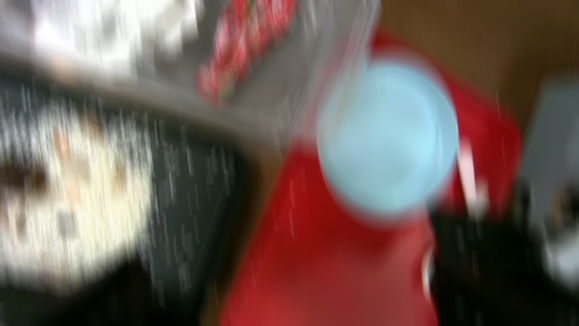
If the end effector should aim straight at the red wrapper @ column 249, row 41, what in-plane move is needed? 0.040 meters to the left and 0.054 meters up, then it's aligned.
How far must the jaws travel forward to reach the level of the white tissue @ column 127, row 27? Estimated 0.207 meters.
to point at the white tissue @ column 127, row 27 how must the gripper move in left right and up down Shift 0.141 meters to the left and 0.067 meters up.
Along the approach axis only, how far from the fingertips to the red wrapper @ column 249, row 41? 0.240 meters along the approach axis.
